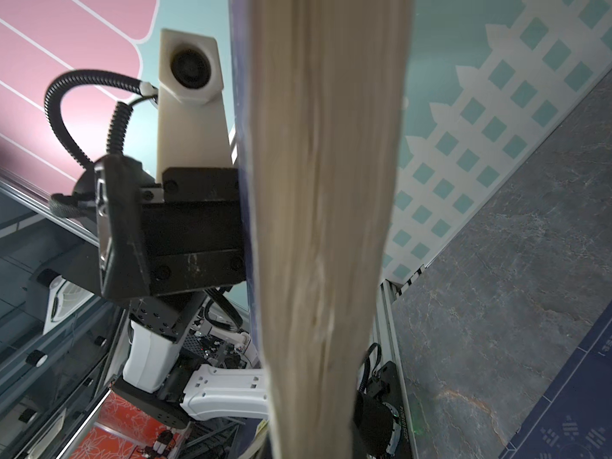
what's the side-to-side gap from the fingers to the blue board at <603, 445> Answer: Right: 20.9 centimeters.
Is the gripper going to be short of the blue board at <603, 445> even after moving 4 centimeters in the direction it points? Yes or no? Answer: Yes.
image from the wrist: is it up or down to get on the blue board at <603, 445> Answer: Down.
